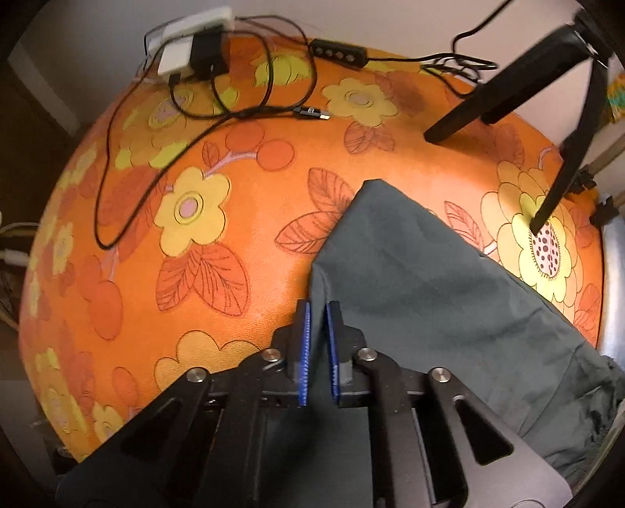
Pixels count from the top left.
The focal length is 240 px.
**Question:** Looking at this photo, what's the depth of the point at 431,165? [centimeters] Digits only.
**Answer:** 16.0

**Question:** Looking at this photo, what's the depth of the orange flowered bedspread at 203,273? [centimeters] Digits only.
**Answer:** 14.5

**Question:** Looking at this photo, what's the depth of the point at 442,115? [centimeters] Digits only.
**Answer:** 17.5

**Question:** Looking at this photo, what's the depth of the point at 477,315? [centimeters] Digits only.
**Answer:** 11.5

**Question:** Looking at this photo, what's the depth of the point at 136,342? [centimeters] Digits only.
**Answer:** 13.4

